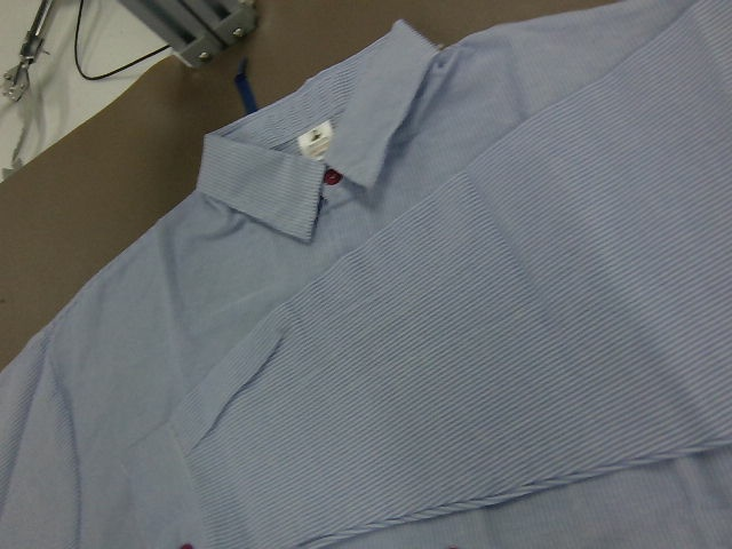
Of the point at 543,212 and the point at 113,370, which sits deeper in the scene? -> point at 113,370
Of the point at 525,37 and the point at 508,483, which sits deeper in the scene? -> point at 525,37
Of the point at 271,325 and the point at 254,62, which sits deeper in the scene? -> point at 254,62
